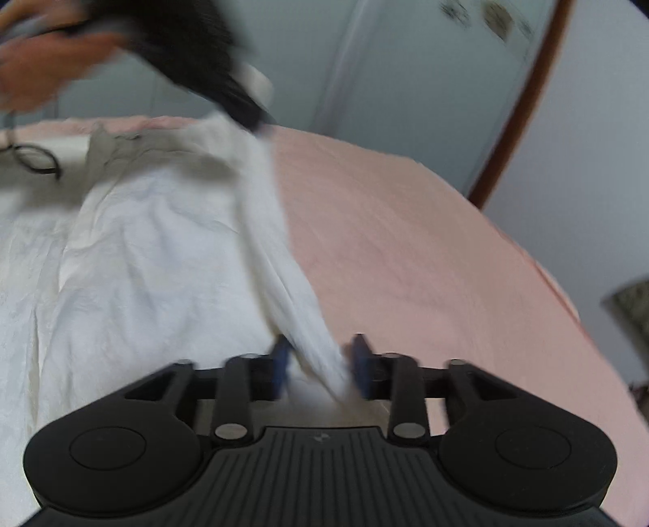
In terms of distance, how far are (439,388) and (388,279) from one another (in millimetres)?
153

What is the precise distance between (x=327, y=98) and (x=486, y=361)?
0.82m

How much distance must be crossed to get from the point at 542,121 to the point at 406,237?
3.850 ft

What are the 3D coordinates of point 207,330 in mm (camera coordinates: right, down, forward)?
(-55, 26, 132)

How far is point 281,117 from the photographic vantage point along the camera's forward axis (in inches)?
30.24

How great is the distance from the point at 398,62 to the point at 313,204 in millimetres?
797

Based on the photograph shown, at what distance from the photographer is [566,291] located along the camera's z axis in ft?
2.80

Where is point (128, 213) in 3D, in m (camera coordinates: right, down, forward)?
(-0.131, -0.042, 0.167)

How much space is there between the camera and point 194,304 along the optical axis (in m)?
0.14

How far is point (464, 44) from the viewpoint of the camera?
748mm

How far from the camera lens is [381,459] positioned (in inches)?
1.96

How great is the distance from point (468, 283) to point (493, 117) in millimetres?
1154

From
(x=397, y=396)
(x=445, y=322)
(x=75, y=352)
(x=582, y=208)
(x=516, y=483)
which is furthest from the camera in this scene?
(x=582, y=208)

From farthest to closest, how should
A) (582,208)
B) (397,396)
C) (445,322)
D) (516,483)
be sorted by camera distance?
1. (582,208)
2. (445,322)
3. (397,396)
4. (516,483)

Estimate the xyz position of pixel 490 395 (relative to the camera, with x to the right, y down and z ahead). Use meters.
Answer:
(0.047, 0.034, 0.072)

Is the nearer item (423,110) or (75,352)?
(75,352)

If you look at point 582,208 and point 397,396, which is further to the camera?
point 582,208

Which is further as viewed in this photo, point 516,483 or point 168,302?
point 168,302

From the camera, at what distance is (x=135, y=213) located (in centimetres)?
16.9

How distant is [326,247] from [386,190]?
0.18 meters

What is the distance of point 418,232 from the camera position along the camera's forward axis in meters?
0.32

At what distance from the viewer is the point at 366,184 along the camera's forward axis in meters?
0.37

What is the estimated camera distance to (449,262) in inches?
11.28
